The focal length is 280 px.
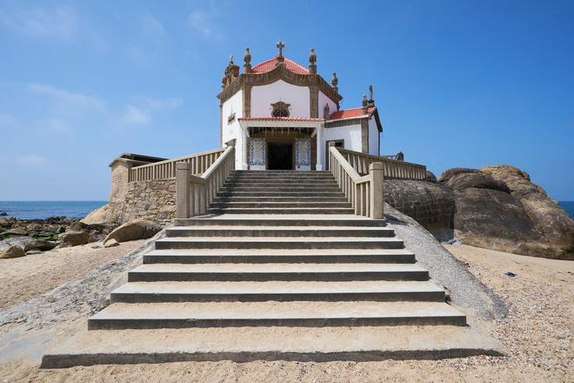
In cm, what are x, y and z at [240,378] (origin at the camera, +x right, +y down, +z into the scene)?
(-50, 201, 298)

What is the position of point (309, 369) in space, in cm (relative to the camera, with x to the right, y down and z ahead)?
(25, 199, 310)

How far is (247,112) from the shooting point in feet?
62.2

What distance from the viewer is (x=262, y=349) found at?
10.7 ft

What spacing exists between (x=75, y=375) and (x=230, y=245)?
3.01m

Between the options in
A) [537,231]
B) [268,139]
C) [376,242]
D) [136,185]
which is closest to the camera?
[376,242]

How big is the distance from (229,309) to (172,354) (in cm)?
95

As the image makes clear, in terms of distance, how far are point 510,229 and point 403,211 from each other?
200 inches

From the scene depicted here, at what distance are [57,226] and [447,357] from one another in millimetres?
31213

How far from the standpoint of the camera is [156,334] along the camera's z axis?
3596mm

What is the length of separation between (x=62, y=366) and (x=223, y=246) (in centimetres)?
294

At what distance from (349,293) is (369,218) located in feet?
9.13

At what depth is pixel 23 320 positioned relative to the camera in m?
4.10

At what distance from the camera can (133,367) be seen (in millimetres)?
3139

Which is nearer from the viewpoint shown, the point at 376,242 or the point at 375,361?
the point at 375,361

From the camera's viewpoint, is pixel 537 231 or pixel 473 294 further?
pixel 537 231

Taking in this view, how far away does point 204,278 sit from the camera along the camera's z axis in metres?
4.70

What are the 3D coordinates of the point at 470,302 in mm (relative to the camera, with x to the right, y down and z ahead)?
(2949, 1778, 4445)

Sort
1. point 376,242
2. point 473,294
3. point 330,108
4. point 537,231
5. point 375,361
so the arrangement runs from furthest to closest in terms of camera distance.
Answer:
point 330,108, point 537,231, point 376,242, point 473,294, point 375,361

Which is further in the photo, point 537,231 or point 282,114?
point 282,114

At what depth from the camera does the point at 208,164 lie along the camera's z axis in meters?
11.2

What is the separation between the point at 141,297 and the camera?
423 cm

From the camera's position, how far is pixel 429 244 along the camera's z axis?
629cm
